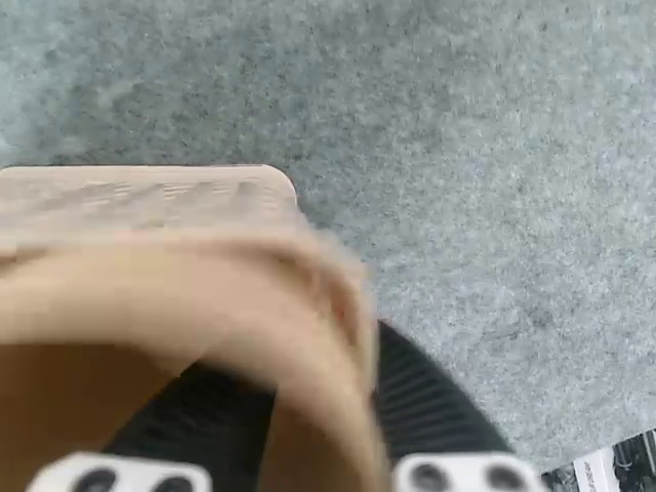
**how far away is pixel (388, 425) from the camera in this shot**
Roughly 8.9 cm from the viewpoint.

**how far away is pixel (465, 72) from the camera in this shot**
Roughly 23.9 cm from the viewpoint.

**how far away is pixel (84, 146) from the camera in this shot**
Roughly 21.8 cm from the viewpoint.

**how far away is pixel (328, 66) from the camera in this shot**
Roughly 22.7 cm from the viewpoint.

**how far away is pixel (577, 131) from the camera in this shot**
Roughly 25.5 cm from the viewpoint.

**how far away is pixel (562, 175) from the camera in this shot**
Roughly 25.7 cm from the viewpoint.

